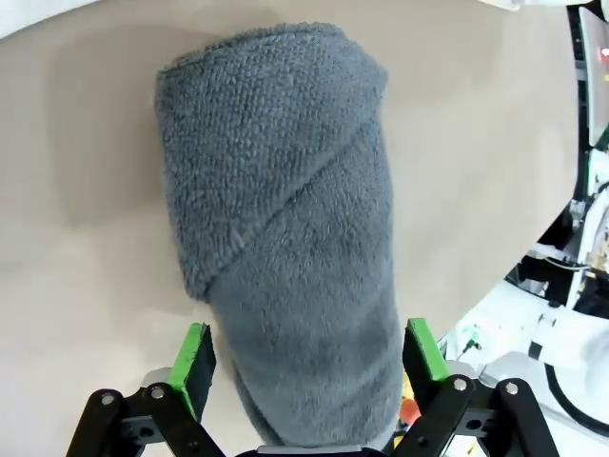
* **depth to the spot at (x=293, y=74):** 10.6 centimeters
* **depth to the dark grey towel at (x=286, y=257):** 12.0 centimeters
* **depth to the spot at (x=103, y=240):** 13.9 centimeters
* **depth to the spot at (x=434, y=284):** 29.2 centimeters
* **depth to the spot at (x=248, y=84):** 10.3 centimeters
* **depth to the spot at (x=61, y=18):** 10.1 centimeters
